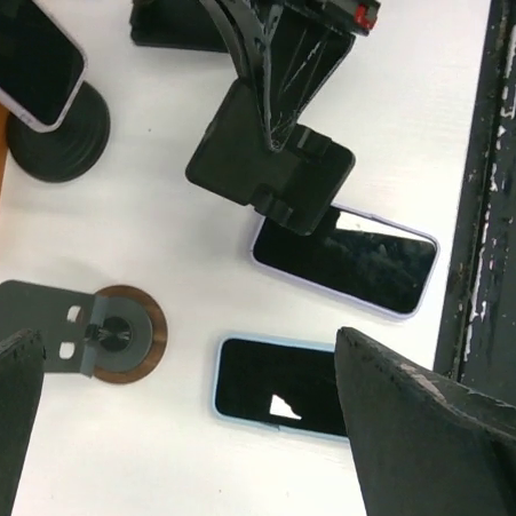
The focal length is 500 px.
Question: Would the phone stand at pixel (100, 328) be in the half of this photo touching the neighbouring image if the neighbour went on the left? Answer in JSON.
Answer: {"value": "yes"}

Question: Assuming x increases rightward, does the phone stand at pixel (100, 328) have a larger x-coordinate than the image's centre pixel? Answer in JSON.
Answer: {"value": "no"}

